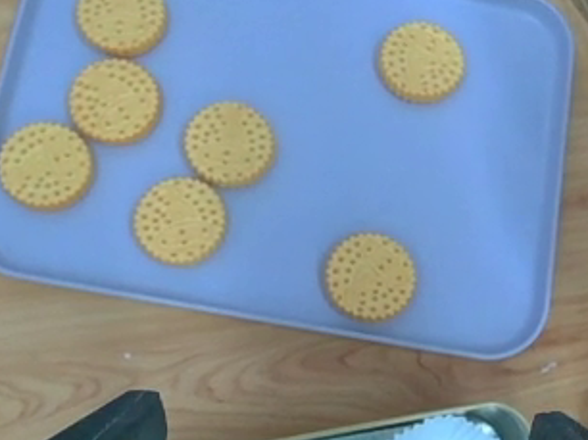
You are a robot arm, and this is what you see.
Query: If one were laid flat on top of the other, which could completely hide the other from above, the pale purple tray at [437, 173] or the cookie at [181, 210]?
Result: The pale purple tray.
Query: For someone being photographed and looking back at this camera, is the cookie on their right or left?
Result: Right.
Query: Which would need the smaller protective sleeve, the cookie or the pale purple tray at [437, 173]?
Result: The cookie.
